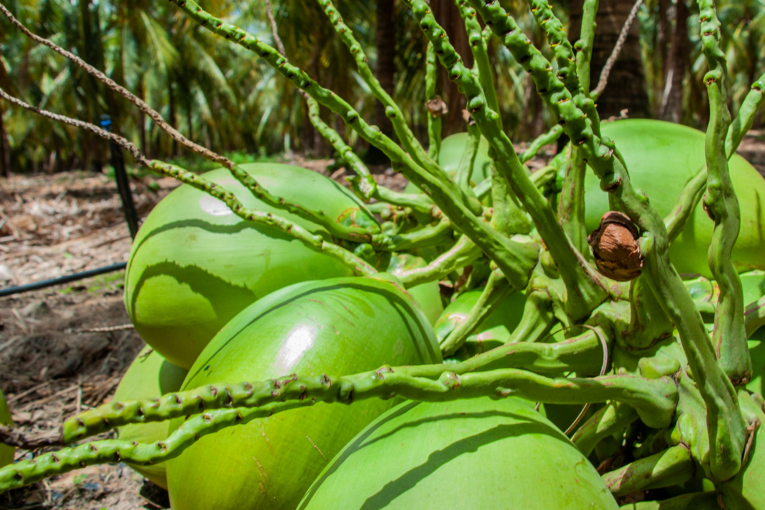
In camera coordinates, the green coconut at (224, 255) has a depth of 58.2 cm.
